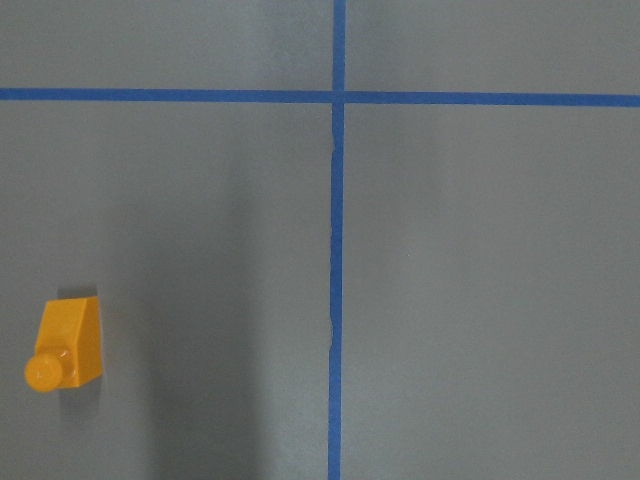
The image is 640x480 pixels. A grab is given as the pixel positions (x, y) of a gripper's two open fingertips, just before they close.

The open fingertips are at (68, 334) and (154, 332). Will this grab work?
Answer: No

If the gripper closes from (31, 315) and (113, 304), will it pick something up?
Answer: Yes

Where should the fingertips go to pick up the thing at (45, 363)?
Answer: [[26, 348], [99, 340]]

